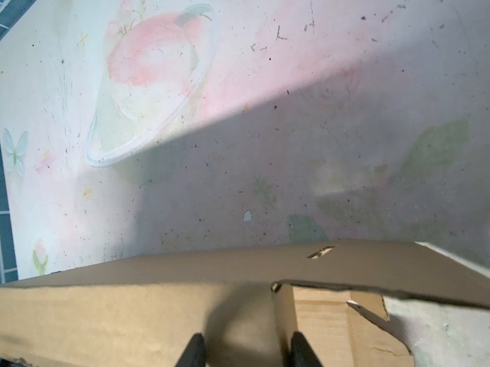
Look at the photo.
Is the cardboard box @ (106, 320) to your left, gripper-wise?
yes
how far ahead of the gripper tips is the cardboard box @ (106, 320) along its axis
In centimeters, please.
2.3
